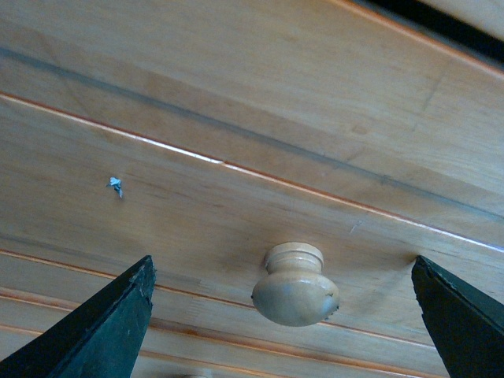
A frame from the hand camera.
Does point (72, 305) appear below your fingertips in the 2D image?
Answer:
Yes.
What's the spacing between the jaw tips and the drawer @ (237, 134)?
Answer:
4.8 centimetres.
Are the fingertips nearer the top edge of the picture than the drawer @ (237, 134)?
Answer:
No.
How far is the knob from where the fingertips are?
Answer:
1.5 centimetres.
